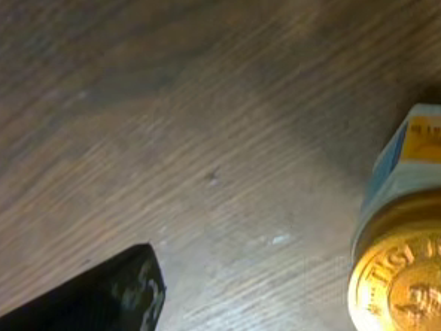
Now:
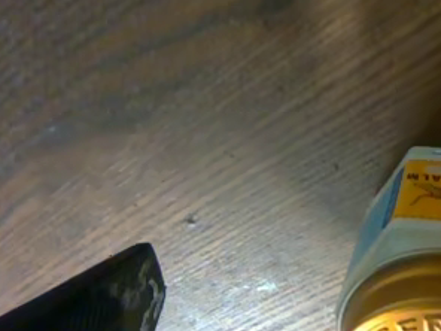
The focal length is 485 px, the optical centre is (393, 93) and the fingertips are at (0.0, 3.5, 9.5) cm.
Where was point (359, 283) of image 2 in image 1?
[369, 218]
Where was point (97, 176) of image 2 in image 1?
[125, 138]
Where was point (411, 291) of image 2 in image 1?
[417, 217]
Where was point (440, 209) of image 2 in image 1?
out of view
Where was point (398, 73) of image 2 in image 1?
[404, 36]
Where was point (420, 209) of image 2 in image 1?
[423, 154]
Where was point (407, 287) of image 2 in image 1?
[412, 213]
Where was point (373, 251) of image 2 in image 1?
[381, 192]
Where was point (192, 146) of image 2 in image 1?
[213, 108]
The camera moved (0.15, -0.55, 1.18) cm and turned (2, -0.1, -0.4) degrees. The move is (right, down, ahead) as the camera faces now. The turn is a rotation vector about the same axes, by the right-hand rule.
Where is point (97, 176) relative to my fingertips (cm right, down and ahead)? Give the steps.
In image 1: (125, 138)
Lens distortion: small
With the camera's turn undone = (125, 138) rotated by (-2, 0.1, 0.4) degrees = (125, 153)
Shift in x = 125 - 97 = 28 px
Pixels from centre = 125 - 393 = -268 px
Depth = (focal length * move right - pixels from centre * move ahead) / shift = (485 * 0.15 - (-268) * 1.18) / 28 = (72.75 - (-316.24)) / 28 = 388.99 / 28 = 13.9 cm
Right of the camera = (x - centre x) * depth / focal length = (97 - 393) * 13.9 / 485 = -8.5 cm
Down from the camera = (y - centre y) * depth / focal length = (176 - 93) * 13.9 / 485 = 2.4 cm
From the fingertips = (right, down, depth) - fingertips = (-8.5, 2.4, 13.9) - (0.0, 3.5, 9.5) = (-8.5, -1.1, 4.4) cm
Between the fingers? no
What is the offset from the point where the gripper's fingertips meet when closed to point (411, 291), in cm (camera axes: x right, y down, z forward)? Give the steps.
In image 1: (417, 217)
Lens distortion: small
With the camera's turn undone = (417, 217) rotated by (-2, 0.1, 0.4) degrees = (417, 235)
Shift in y = 235 - 291 = -56 px
Pixels from centre = 235 - 93 = 142 px
Depth = (focal length * move down - pixels from centre * move ahead) / shift = (485 * (-0.55) - 142 * 1.18) / (-56) = (-266.75 - 167.56) / (-56) = -434.31 / (-56) = 7.8 cm
Right of the camera = (x - centre x) * depth / focal length = (411 - 393) * 7.8 / 485 = 0.3 cm
Down from the camera = (y - centre y) * depth / focal length = (291 - 93) * 7.8 / 485 = 3.2 cm
From the fingertips = (right, down, depth) - fingertips = (0.3, 3.2, 7.8) - (0.0, 3.5, 9.5) = (0.3, -0.3, -1.7) cm
Between the fingers? yes
